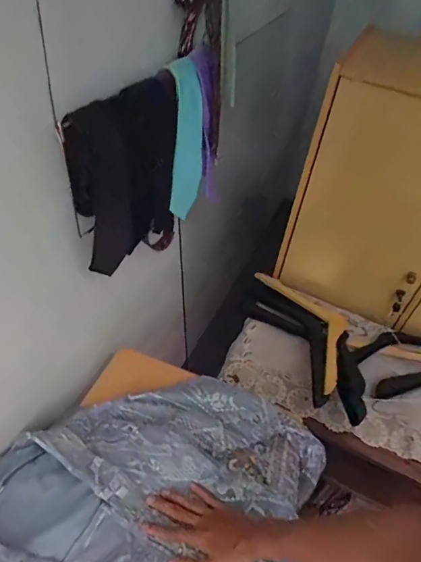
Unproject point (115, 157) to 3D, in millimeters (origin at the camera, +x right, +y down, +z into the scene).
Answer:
(-143, -184, 609)

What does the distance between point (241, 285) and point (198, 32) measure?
22.88 inches

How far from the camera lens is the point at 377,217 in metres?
1.219

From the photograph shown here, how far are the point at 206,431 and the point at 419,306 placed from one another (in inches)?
27.49

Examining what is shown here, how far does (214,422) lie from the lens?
0.728 meters

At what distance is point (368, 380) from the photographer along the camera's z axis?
0.943 meters

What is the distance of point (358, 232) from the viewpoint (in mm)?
1324

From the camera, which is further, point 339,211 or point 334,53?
point 339,211

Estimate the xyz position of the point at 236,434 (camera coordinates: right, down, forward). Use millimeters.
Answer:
(46, 269, 714)

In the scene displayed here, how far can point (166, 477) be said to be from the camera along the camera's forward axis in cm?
64.5

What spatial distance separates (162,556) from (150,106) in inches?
25.65

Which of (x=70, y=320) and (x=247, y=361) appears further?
(x=247, y=361)

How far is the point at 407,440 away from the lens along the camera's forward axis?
0.855 m

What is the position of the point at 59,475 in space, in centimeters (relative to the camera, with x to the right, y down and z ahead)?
(-22.7, 29.3, 61.4)

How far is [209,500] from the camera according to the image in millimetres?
618

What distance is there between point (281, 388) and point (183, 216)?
16.99 inches

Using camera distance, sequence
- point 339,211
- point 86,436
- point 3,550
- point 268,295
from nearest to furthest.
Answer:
point 3,550
point 86,436
point 268,295
point 339,211

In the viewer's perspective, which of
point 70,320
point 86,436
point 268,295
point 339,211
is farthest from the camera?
point 339,211

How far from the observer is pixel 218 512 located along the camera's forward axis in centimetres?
59.6

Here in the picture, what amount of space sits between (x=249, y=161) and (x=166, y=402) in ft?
3.054

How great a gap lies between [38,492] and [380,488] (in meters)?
0.688

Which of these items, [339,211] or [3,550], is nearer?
[3,550]

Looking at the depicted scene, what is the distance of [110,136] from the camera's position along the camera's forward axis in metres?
0.592
